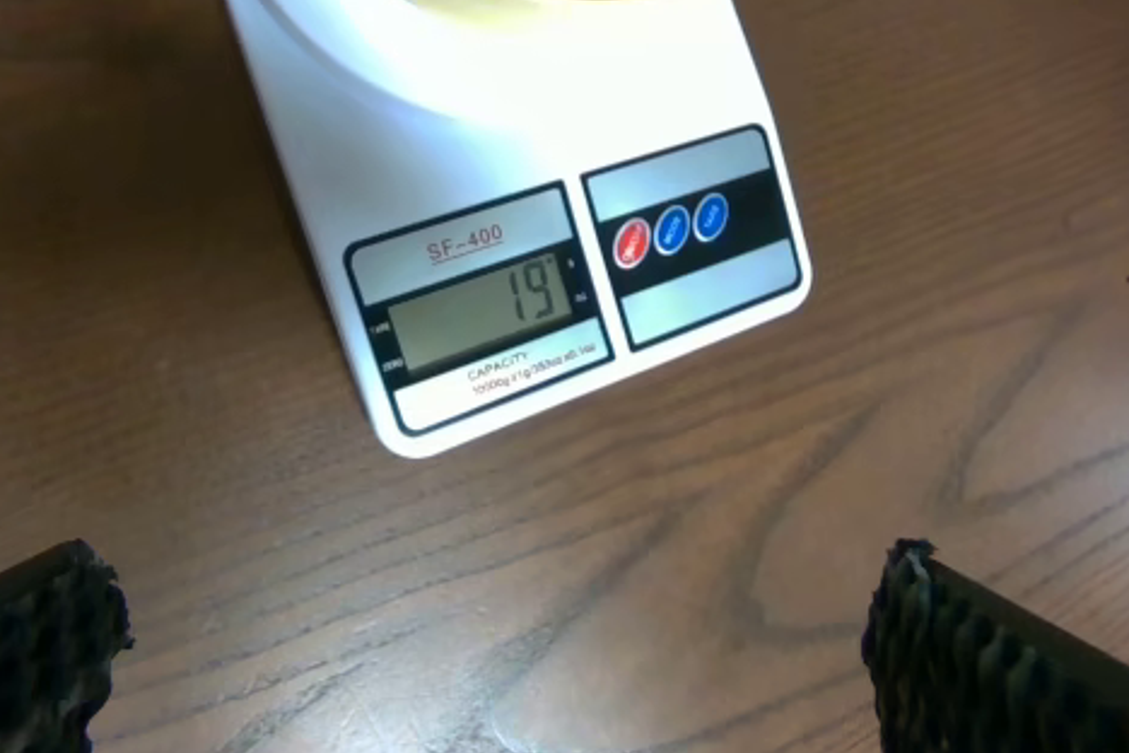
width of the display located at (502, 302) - 1.8 cm.
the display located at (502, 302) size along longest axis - 5.1 cm.
